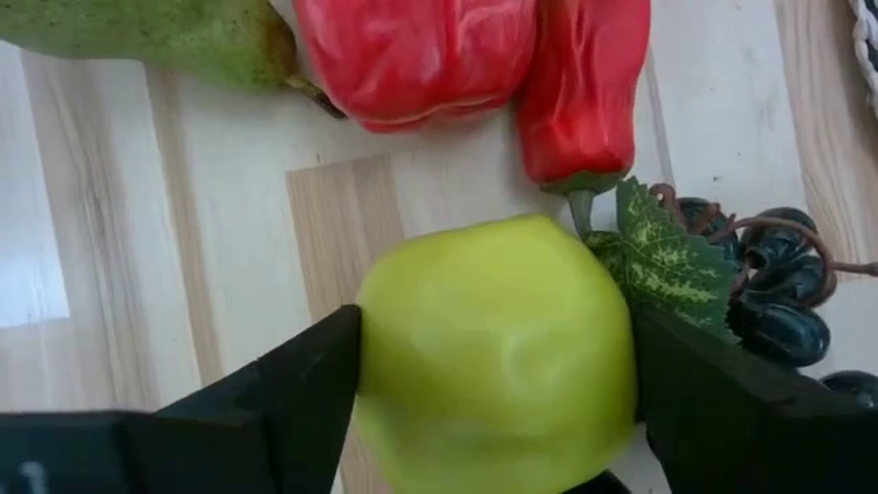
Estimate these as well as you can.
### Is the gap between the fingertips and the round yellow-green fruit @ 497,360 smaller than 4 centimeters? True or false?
True.

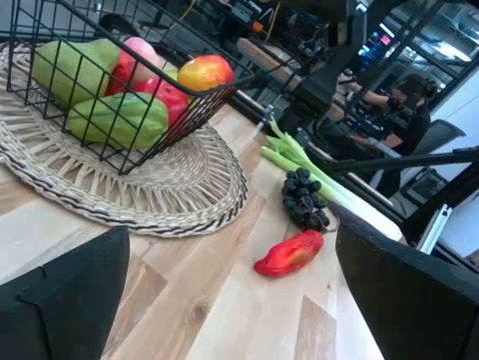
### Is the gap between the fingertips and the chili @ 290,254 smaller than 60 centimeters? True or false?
True.

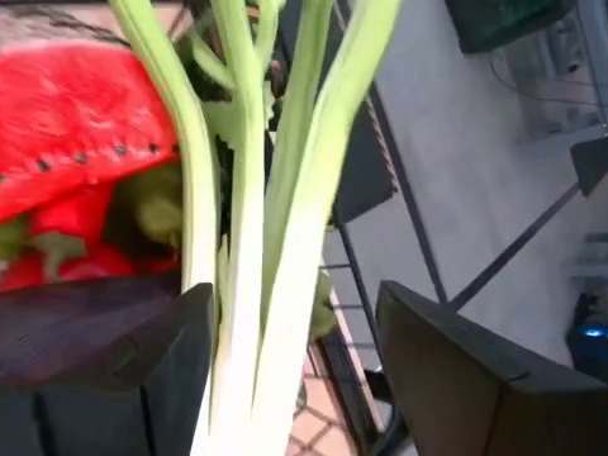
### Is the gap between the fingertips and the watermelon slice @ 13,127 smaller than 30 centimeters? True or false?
True.

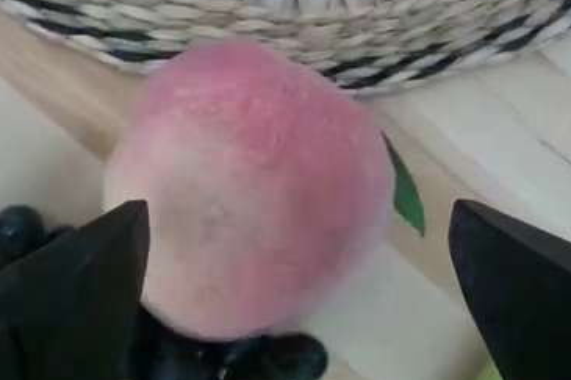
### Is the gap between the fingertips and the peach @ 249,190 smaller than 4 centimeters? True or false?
True.

